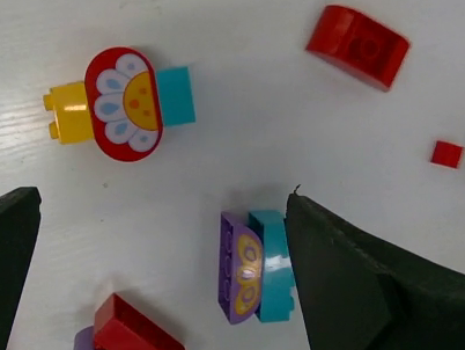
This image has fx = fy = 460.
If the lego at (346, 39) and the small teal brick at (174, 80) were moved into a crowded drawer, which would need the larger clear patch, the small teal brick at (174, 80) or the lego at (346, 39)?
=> the lego
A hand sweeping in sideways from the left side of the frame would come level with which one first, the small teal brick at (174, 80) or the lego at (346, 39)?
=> the small teal brick
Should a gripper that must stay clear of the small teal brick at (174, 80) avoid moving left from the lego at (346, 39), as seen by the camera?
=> yes
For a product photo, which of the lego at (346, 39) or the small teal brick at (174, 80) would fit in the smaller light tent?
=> the small teal brick
